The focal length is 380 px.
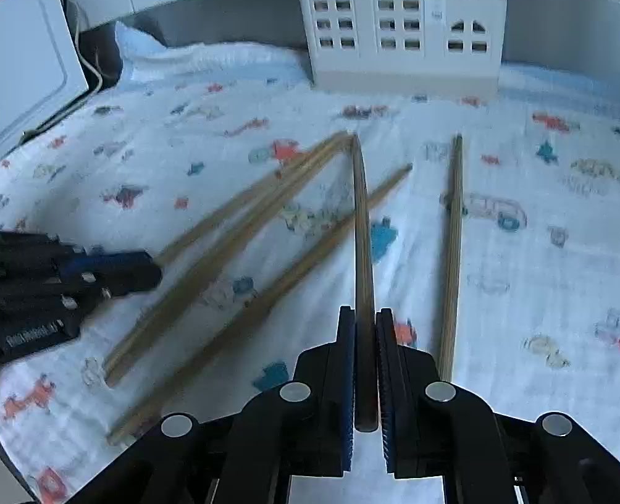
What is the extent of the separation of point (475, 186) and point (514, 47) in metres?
0.24

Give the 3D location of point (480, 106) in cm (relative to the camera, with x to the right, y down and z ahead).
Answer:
(15.1, -13.0, 29.9)

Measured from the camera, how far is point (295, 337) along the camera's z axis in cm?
17.5

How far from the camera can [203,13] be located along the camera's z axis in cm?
44.5

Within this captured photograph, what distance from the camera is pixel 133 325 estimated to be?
0.20m

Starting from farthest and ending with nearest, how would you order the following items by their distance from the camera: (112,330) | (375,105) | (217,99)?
(217,99), (375,105), (112,330)

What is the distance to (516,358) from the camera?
0.477 feet

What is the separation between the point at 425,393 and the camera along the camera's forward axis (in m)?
0.08

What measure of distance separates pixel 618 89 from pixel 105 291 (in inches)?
19.88

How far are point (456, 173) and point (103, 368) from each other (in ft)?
0.81

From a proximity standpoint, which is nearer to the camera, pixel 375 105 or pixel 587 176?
pixel 587 176

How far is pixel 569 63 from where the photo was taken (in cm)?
30.7

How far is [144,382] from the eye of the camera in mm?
171

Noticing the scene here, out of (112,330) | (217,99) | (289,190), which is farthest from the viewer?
(217,99)

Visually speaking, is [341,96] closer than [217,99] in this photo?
Yes

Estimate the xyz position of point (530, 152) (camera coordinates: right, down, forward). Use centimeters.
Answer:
(16.2, -7.2, 24.1)

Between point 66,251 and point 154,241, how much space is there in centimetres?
6.4

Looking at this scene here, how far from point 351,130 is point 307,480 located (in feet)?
0.83

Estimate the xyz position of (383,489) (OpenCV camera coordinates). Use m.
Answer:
(0.024, 0.091, 0.122)

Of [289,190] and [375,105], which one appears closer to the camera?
[289,190]

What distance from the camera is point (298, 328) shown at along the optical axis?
179mm

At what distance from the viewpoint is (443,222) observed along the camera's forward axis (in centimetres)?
20.9

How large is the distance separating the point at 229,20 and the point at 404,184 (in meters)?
0.38
